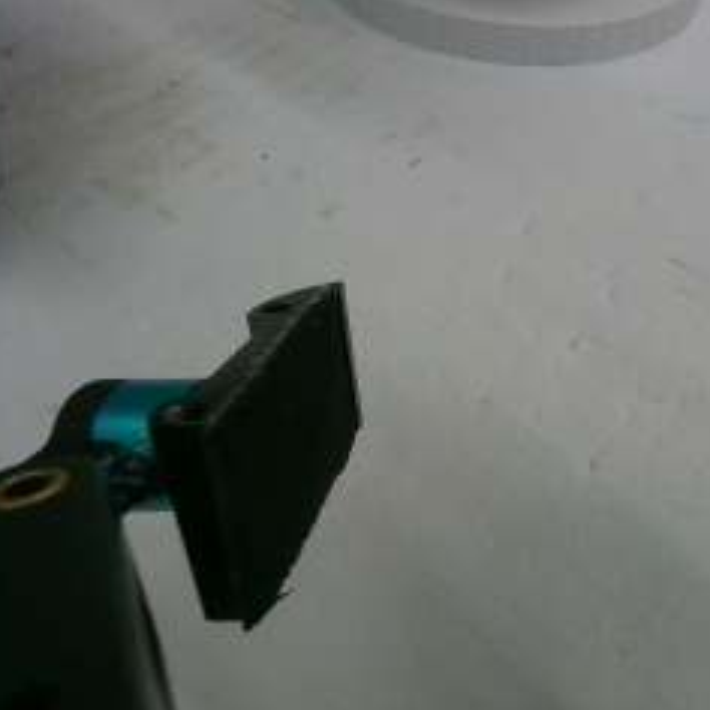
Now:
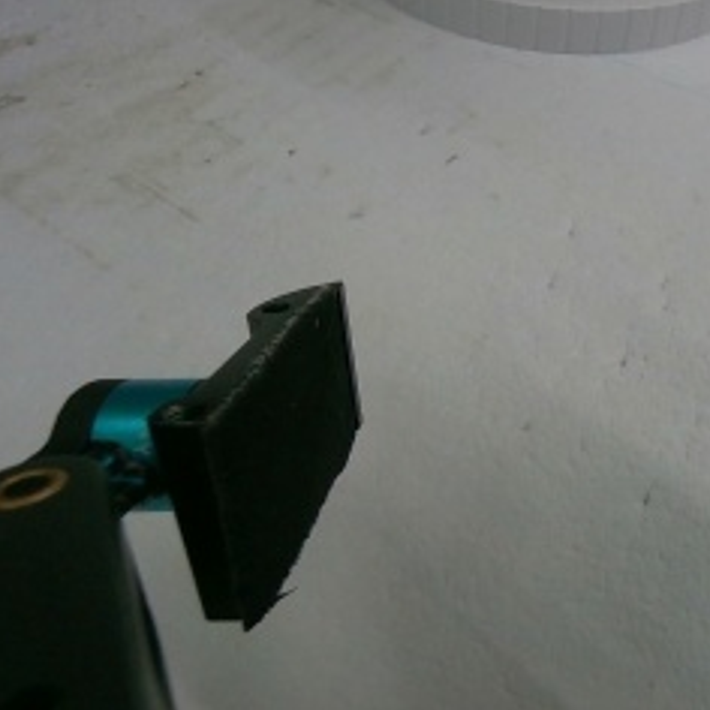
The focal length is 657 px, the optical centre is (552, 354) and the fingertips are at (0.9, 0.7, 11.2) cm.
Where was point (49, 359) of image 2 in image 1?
[37, 348]
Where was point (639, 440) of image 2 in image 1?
[587, 411]
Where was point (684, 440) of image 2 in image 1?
[627, 410]
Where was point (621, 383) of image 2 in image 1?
[571, 362]
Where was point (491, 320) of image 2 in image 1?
[452, 308]
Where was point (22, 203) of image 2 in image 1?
[5, 205]
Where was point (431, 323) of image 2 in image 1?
[397, 312]
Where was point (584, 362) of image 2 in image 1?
[538, 344]
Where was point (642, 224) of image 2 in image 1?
[591, 220]
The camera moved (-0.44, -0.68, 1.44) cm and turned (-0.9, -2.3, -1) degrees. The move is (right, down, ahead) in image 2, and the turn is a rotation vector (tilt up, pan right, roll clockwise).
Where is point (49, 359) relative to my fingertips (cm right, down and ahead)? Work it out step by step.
Match in image 1: (37, 348)
Lens distortion: small
Corrected for the turn = (37, 348) rotated by (0.9, 2.3, 1) degrees = (78, 330)
Disparity in x = 78 − 49 = 29 px
Pixels from centre = 78 − 552 = -474 px
Depth = (focal length × move right − pixels from centre × move ahead) ÷ disparity = (657 × (-0.44) − (-474) × 1.44) ÷ 29 = (-289.08 − (-682.56)) ÷ 29 = 393.48 ÷ 29 = 13.6 cm
Right of the camera = (x − centre x) × depth ÷ focal length = (49 − 552) × 13.6 ÷ 657 = -10.4 cm
Down from the camera = (y − centre y) × depth ÷ focal length = (359 − 354) × 13.6 ÷ 657 = 0.1 cm
Offset = (right, down, depth) − fingertips = (-10.4, 0.1, 13.6) − (0.9, 0.7, 11.2) = (-11.3, -0.6, 2.4) cm
Between the fingers? no
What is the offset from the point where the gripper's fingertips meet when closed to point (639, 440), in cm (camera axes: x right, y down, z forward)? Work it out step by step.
Match in image 1: (587, 411)
Lens distortion: small
Corrected for the turn = (587, 411) rotated by (0.9, 2.3, 1) degrees = (613, 402)
Disparity in y = 402 − 440 = -38 px
Pixels from centre = 402 − 354 = 48 px
Depth = (focal length × move down − pixels from centre × move ahead) ÷ disparity = (657 × (-0.68) − 48 × 1.44) ÷ (-38) = (-446.76 − 69.12) ÷ (-38) = -515.88 ÷ (-38) = 13.6 cm
Right of the camera = (x − centre x) × depth ÷ focal length = (639 − 552) × 13.6 ÷ 657 = 1.8 cm
Down from the camera = (y − centre y) × depth ÷ focal length = (440 − 354) × 13.6 ÷ 657 = 1.8 cm
Offset = (right, down, depth) − fingertips = (1.8, 1.8, 13.6) − (0.9, 0.7, 11.2) = (0.9, 1.1, 2.4) cm
Between the fingers? no
